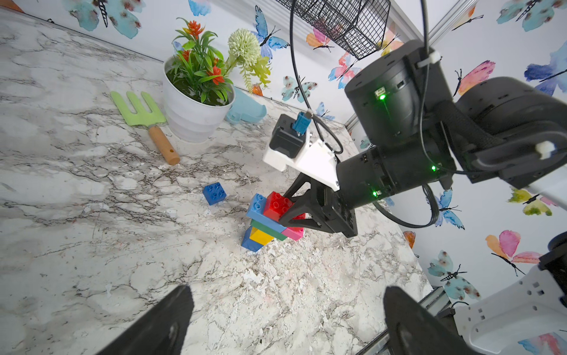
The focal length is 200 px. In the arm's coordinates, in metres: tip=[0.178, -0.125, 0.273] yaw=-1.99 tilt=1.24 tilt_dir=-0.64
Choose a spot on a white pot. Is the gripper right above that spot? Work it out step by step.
White pot: at (193, 119)
Spot straight below the gripper: (181, 338)
Error right in the picture ≈ -0.087 m, ignoring height (the point only appears right of the landing spot because of the viewpoint)
Error up in the picture ≈ 0.302 m
Picture right, in the arm's axes = (cos(yaw), sin(yaw)) = (cos(-1.99), sin(-1.99)) = (-0.407, -0.913)
Picture up, in the arm's axes = (-sin(yaw), cos(yaw)) = (0.913, -0.407)
Move = error right × picture right + error up × picture up = -0.087 × (-0.407, -0.913) + 0.302 × (0.913, -0.407) = (0.311, -0.043) m
New position = tip + move = (0.178, -0.125) + (0.311, -0.043) = (0.489, -0.168) m
Length of the move = √(0.311² + (-0.043)²) = 0.314 m
Lined up (within 0.02 m)? 0.314 ≥ 0.02, so no
